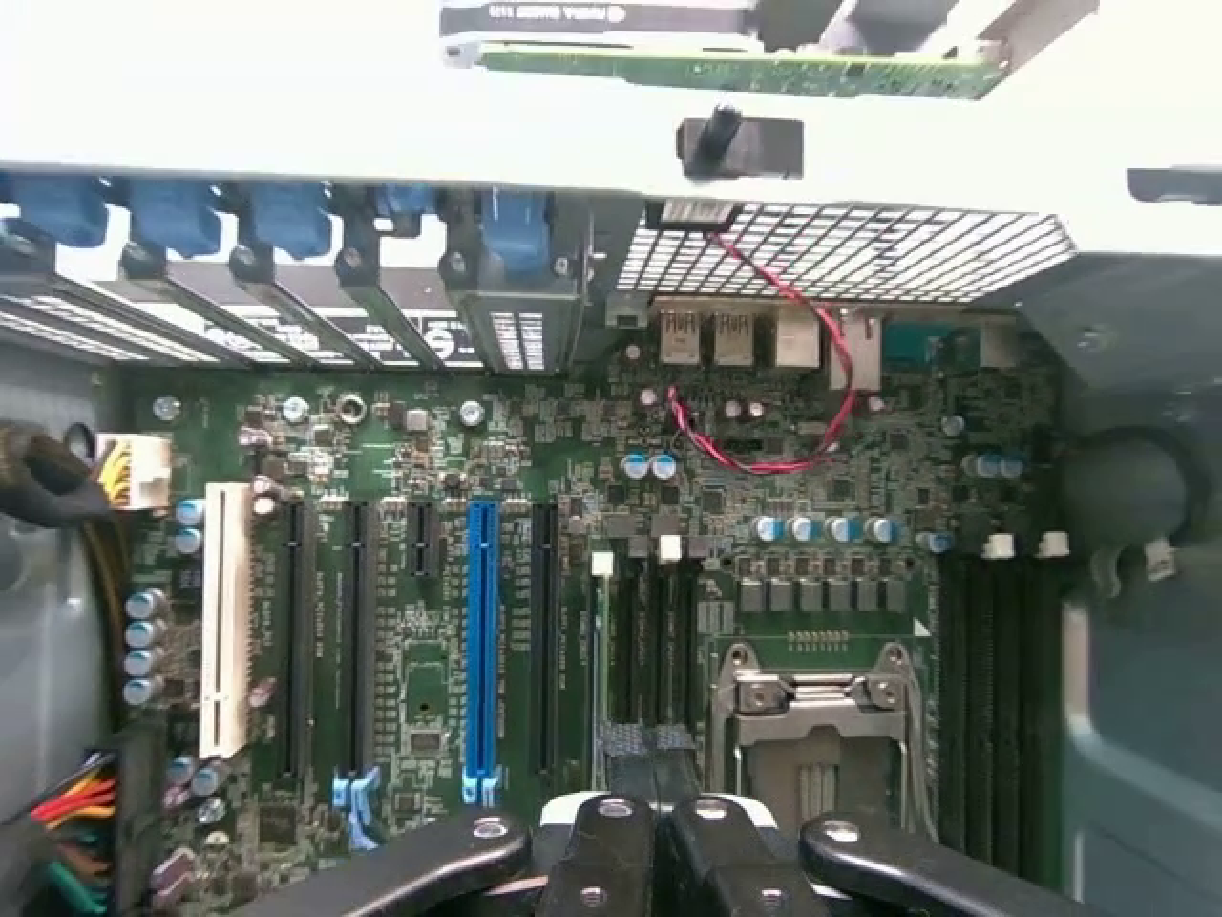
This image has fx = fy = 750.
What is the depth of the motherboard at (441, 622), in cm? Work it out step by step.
Actual size ≈ 27.1 cm
Edge pixels: (130, 645), (938, 586)
Apparent size = √((938 − 130)² + (645 − 586)²) = 810 px
Distance = focal length × actual size ÷ apparent size = 750 × 27.1 ÷ 810 = 25.1 cm
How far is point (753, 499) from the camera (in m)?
0.263
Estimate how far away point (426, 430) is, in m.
0.254
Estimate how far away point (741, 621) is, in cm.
26.1
